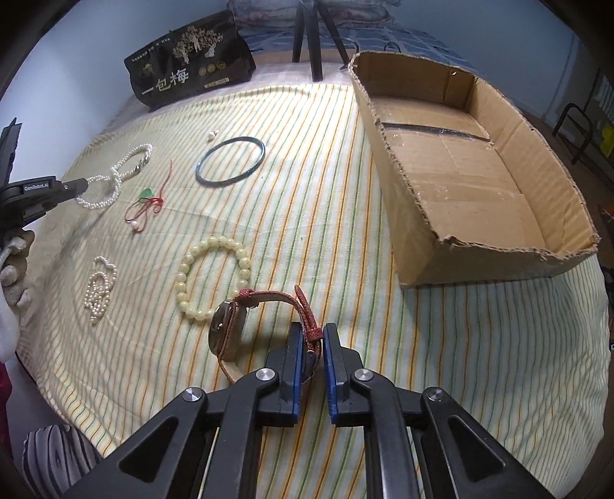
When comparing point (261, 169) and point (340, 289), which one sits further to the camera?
point (261, 169)

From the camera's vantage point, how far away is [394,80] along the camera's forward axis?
8.18 inches

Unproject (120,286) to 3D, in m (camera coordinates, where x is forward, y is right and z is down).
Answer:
(0.163, -0.170, 0.018)

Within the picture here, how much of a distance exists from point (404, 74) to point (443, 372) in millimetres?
310

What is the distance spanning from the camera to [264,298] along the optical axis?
12.9cm

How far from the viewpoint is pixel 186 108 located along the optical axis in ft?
0.907

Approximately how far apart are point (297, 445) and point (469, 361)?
115 millimetres

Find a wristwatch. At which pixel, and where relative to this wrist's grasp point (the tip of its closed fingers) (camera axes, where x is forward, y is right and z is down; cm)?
[230,330], offset (-0.8, -4.4, -0.2)

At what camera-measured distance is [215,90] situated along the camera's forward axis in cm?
30.5

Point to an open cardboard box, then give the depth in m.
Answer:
[479, 184], 0.161 m

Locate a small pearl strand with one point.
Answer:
(100, 287)

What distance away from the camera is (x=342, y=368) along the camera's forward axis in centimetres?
7.9

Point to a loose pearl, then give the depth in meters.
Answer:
(212, 134), 0.225 meters

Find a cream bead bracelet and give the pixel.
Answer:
[212, 276]

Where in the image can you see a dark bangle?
(230, 162)

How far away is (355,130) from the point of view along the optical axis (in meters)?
0.204

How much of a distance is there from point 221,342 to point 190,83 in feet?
1.451

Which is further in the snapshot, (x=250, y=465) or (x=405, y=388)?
(x=405, y=388)

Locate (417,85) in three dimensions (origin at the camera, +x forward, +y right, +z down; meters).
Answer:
(0.207, 0.136, -0.227)

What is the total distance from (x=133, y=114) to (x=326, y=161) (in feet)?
1.670

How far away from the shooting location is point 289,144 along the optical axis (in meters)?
0.203

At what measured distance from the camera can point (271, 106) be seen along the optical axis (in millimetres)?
241
